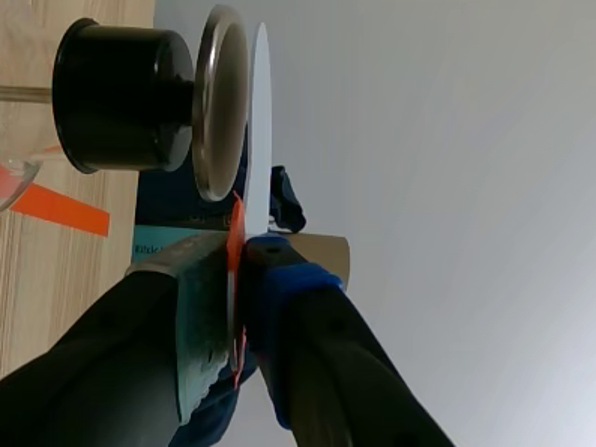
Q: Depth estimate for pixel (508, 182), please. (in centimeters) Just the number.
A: 108.7
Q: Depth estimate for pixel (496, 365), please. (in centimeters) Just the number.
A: 134.1
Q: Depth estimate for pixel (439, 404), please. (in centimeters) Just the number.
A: 144.6
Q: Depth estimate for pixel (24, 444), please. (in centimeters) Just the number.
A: 6.1
